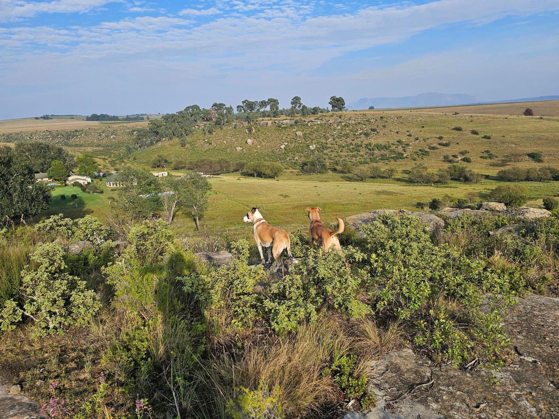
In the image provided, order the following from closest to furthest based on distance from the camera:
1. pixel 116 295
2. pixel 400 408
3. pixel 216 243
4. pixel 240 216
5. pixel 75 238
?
pixel 400 408
pixel 116 295
pixel 75 238
pixel 216 243
pixel 240 216

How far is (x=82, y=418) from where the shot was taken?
3.17 m

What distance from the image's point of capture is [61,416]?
3.23 meters

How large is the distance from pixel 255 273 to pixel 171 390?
87.8 inches

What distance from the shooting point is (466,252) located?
26.8 ft

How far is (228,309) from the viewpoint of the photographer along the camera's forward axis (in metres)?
5.09

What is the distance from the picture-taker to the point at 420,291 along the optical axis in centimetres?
464

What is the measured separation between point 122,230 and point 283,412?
9.78 meters

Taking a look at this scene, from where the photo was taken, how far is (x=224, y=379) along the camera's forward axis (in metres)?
3.68

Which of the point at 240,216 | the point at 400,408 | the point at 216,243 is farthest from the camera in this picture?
the point at 240,216

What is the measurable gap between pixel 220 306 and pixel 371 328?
2.36 metres

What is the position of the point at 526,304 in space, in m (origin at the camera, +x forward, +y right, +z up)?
(5.49, 4.32, -1.65)

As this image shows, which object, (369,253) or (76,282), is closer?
(76,282)

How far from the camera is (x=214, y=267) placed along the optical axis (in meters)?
6.61

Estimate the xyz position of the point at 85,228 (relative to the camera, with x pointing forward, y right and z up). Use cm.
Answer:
(850, -526, -53)

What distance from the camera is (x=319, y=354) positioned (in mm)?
3895

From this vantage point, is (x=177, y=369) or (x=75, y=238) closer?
(x=177, y=369)

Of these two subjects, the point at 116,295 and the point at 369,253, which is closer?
the point at 116,295

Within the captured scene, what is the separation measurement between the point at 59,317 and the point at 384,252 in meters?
5.47

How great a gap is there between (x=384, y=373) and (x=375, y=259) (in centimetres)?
224

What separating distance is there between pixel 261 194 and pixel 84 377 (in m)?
63.2

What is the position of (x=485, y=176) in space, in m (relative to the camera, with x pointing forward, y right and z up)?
(75.81, 49.69, 7.86)

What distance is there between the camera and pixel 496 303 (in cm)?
531
